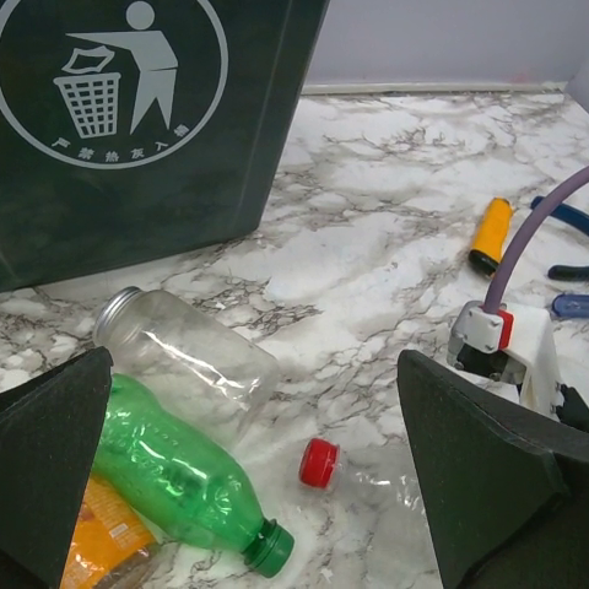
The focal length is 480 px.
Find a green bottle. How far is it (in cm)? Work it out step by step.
Location: (171, 473)
Opposite edges: (156, 523), (218, 445)
Size in the image = √((218 - 156)² + (523 - 445)²) = 100 px
Physical size ≈ 5.8 cm
Distance = focal length · physical size / size in the image = 480 · 5.8 / 100 = 27.8 cm
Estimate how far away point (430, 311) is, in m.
0.460
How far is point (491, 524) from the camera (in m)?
0.085
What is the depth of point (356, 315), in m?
0.443
